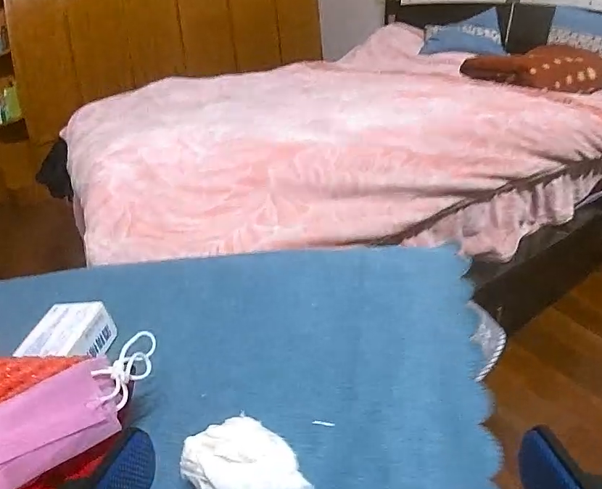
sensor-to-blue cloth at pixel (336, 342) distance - 11.4 in
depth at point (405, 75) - 59.2 in
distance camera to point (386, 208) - 25.4 in
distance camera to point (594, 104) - 41.2 in
